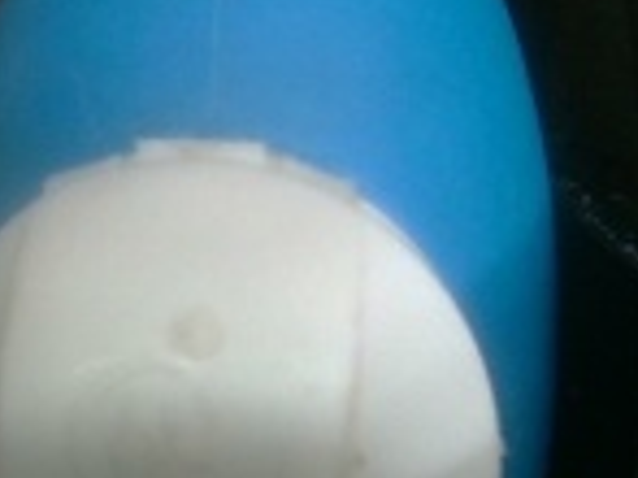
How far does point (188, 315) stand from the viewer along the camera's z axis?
2.38 inches

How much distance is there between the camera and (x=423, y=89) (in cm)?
7.9

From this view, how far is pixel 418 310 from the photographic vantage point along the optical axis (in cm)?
6.6

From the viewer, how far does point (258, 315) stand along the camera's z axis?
0.061 metres

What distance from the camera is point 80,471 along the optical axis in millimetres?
58

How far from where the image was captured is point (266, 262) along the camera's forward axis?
6.3 centimetres

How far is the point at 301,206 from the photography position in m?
0.067

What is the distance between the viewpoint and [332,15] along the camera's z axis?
0.077 metres

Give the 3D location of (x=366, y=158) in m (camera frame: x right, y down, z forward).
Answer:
(0.003, -0.006, 0.073)

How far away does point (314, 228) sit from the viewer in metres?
0.066

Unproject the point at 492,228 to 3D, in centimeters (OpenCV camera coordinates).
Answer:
(1.3, -0.1, 8.0)
